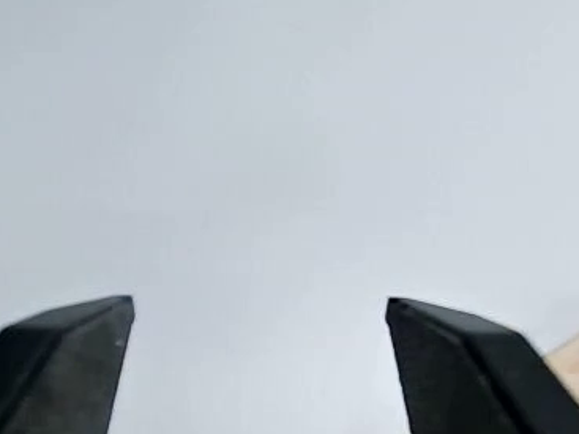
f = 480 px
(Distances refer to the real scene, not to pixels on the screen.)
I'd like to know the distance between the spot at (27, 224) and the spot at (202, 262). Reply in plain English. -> Between the spot at (27, 224) and the spot at (202, 262), the distance is 7.7 cm.
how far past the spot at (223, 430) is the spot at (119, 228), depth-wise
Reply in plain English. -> Relative to the spot at (223, 430), the spot at (119, 228) is further back by 5.4 cm.
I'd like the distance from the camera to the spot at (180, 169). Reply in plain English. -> From the viewpoint of this photo, the spot at (180, 169) is 23.8 cm away.
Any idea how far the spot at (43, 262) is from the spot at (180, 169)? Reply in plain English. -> distance from the spot at (43, 262) to the spot at (180, 169) is roughly 8.1 cm
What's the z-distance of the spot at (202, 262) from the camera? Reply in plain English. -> Measured from the camera, the spot at (202, 262) is 20.1 cm away.
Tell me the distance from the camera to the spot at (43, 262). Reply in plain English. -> The distance from the camera to the spot at (43, 262) is 18.7 cm.
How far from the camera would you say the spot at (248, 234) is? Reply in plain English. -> From the viewpoint of this photo, the spot at (248, 234) is 21.6 cm away.
